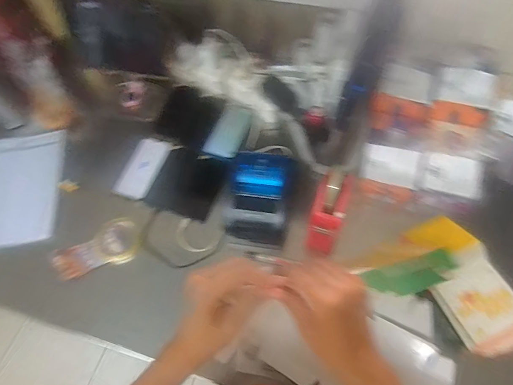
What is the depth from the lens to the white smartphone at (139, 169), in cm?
78.4
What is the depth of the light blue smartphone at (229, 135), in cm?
79.8
